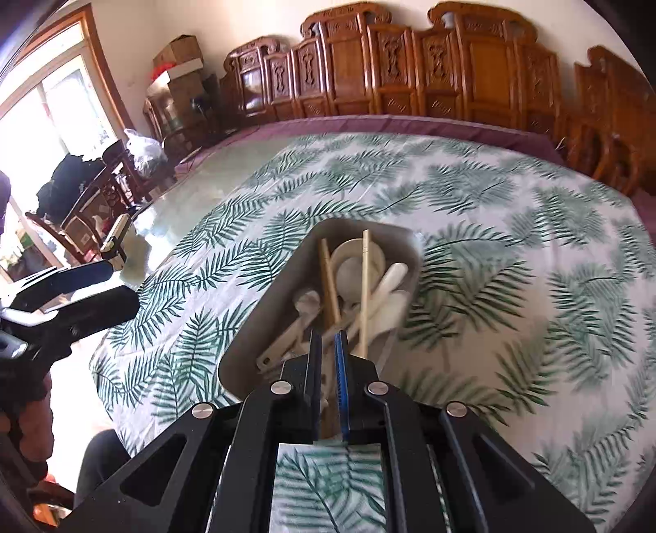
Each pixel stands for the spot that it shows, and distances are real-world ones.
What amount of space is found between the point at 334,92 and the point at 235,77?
83.4 cm

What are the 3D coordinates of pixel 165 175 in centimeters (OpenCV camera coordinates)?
(-113.2, -71.2, 140.4)

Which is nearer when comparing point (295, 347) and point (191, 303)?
point (295, 347)

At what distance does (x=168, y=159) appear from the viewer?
1.332 meters

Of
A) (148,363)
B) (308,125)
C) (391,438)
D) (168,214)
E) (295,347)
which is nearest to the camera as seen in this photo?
(391,438)

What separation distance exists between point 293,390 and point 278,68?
1.705 metres

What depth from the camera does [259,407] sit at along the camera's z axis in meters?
0.069

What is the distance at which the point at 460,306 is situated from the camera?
23.1 cm

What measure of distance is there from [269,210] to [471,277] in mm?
335

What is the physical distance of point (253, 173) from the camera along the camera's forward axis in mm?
564

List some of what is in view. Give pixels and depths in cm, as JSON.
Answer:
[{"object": "tray", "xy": [267, 304], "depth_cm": 22.9}, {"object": "chopsticks", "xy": [365, 287], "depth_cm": 23.8}]

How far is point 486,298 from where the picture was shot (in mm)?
228

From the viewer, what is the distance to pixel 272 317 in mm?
234

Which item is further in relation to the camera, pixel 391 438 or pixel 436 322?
pixel 436 322

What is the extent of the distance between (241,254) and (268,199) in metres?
0.147

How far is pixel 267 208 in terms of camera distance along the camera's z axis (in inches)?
16.86

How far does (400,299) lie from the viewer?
23.5cm

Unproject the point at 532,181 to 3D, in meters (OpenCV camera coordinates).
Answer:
(0.393, -0.183, 0.335)
